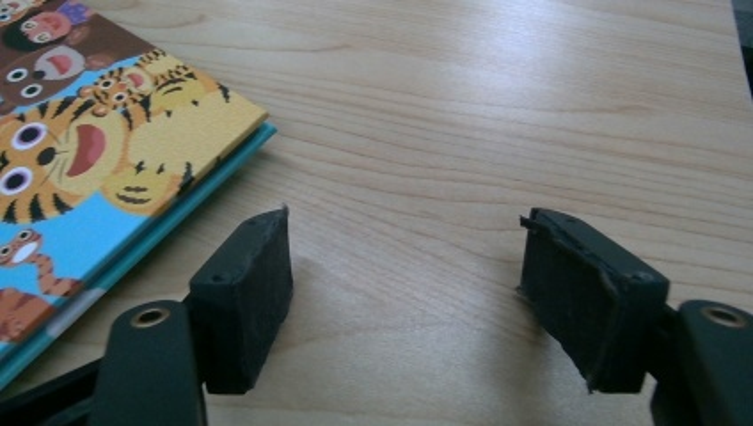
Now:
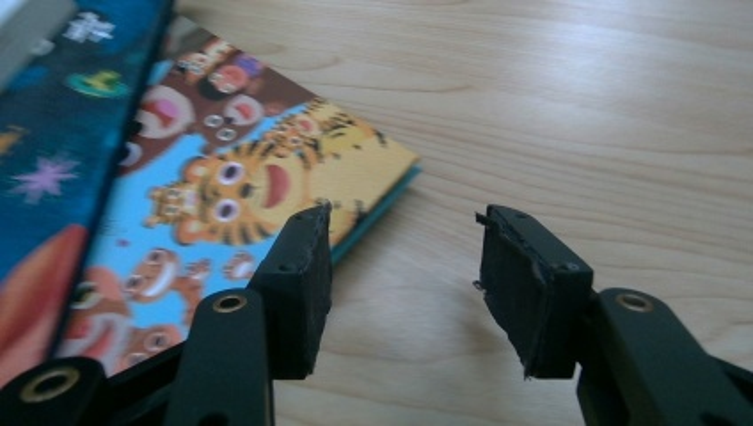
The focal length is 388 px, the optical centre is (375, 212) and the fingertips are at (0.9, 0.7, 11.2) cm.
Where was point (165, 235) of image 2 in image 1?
out of view
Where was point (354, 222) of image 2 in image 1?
[178, 188]
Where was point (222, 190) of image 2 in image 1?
[14, 157]
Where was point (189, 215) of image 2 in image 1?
out of view
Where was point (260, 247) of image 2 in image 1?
[55, 224]
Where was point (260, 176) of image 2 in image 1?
[67, 139]
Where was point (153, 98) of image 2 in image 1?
out of view
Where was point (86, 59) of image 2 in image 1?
out of view
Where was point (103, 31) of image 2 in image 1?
out of view
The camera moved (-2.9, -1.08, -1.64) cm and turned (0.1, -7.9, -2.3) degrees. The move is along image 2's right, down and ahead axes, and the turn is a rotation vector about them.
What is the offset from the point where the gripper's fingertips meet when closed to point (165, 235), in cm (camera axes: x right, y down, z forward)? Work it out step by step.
Match in image 1: out of view, so can't triangulate
Estimated depth ~ 12.6 cm
Right of the camera = (x - centre x) * depth / focal length = (165 - 375) * 12.6 / 388 = -6.8 cm
Down from the camera = (y - centre y) * depth / focal length = (235 - 212) * 12.6 / 388 = 0.7 cm
Offset = (right, down, depth) - fingertips = (-6.8, 0.7, 12.6) - (0.9, 0.7, 11.2) = (-7.7, 0.0, 1.4) cm
Between the fingers? no
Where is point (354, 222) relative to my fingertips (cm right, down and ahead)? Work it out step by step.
Match in image 1: (178, 188)
Lens distortion: small
Corrected for the turn = (178, 188) rotated by (-0.1, 7.9, 2.3) degrees = (242, 184)
Shift in x = 242 - 354 = -112 px
Pixels from centre = 242 - 375 = -133 px
Depth = (focal length * move right - pixels from centre * move ahead) / shift = (388 * (-2.9) - (-133) * (-1.64)) / (-112) = (-1125.2 - 218.12) / (-112) = -1343.32 / (-112) = 12.0 cm
Right of the camera = (x - centre x) * depth / focal length = (354 - 375) * 12.0 / 388 = -0.6 cm
Down from the camera = (y - centre y) * depth / focal length = (222 - 212) * 12.0 / 388 = 0.3 cm
Offset = (right, down, depth) - fingertips = (-0.6, 0.3, 12.0) - (0.9, 0.7, 11.2) = (-1.5, -0.4, 0.8) cm
Between the fingers? maybe
